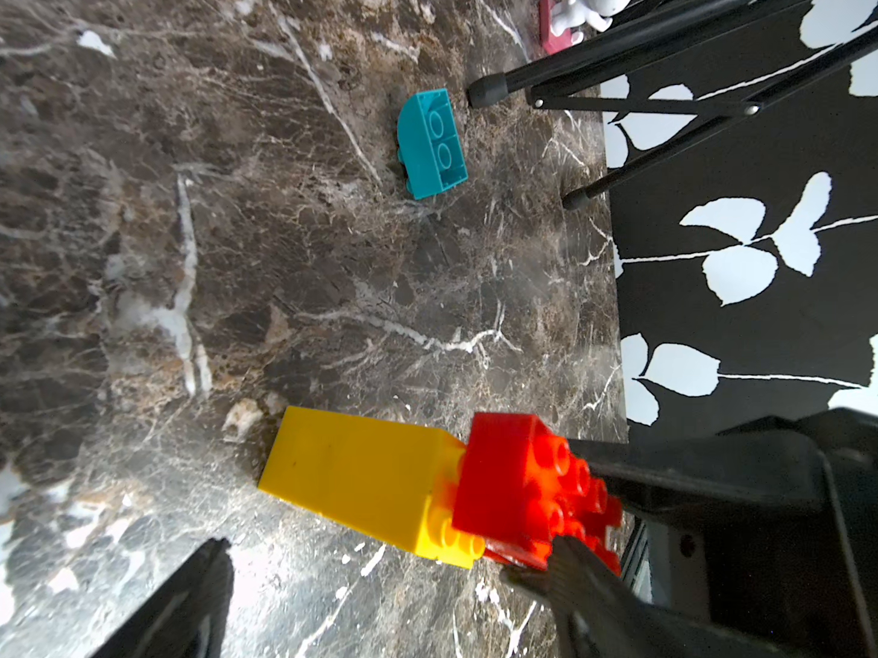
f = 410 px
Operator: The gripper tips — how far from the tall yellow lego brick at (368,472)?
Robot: 3.1cm
